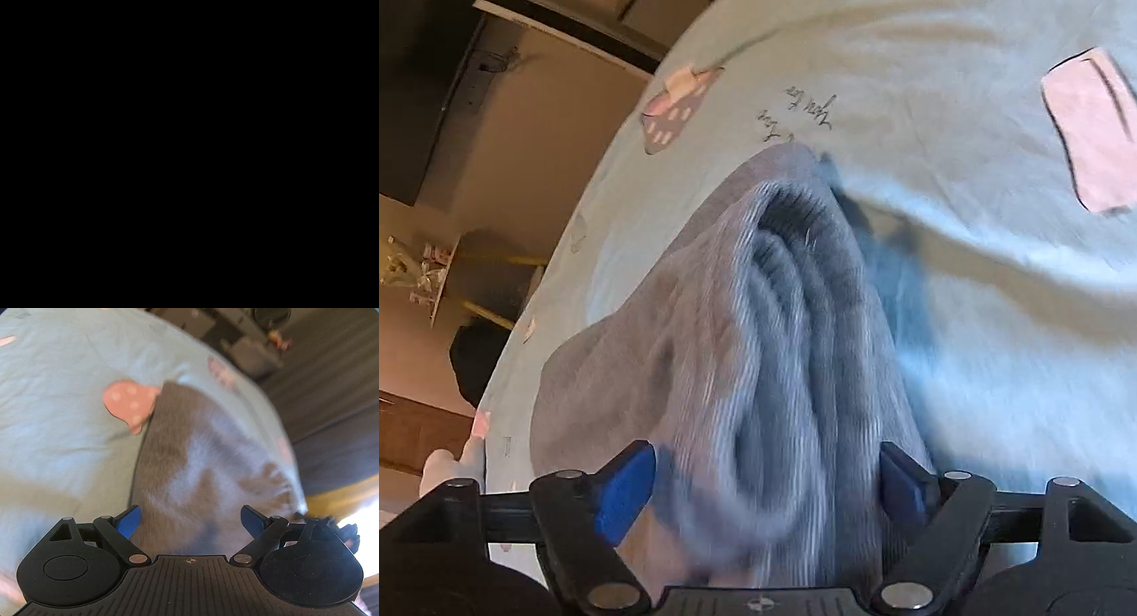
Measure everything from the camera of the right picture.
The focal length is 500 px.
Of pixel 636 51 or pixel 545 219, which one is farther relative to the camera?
pixel 545 219

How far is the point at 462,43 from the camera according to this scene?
1390mm

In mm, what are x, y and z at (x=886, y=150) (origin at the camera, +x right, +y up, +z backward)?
(63, 78, -232)

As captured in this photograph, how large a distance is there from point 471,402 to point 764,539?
248.2cm

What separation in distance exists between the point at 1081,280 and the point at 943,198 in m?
0.075

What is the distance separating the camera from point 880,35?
0.862ft

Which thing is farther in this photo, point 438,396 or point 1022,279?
point 438,396

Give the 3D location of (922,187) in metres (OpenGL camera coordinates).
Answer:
(0.072, 0.054, -0.206)

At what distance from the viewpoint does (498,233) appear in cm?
203.9

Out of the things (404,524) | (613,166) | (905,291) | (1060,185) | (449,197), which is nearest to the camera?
(404,524)

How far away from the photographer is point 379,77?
1339mm

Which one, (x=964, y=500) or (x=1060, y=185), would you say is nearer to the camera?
(x=964, y=500)

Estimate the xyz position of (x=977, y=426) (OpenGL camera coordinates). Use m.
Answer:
(0.072, -0.038, -0.148)

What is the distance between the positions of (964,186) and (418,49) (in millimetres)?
1996

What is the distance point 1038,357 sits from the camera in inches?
5.55

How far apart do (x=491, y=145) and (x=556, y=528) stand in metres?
2.129

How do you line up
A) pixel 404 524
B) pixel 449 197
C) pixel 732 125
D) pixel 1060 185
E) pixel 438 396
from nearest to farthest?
pixel 404 524 < pixel 1060 185 < pixel 732 125 < pixel 449 197 < pixel 438 396

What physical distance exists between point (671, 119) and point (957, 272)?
1.370 feet

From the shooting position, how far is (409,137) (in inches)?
61.22

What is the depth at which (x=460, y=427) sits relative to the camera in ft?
9.120

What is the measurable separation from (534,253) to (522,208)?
23.3cm

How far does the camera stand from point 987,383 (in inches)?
5.97

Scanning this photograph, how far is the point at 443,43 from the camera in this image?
4.467ft
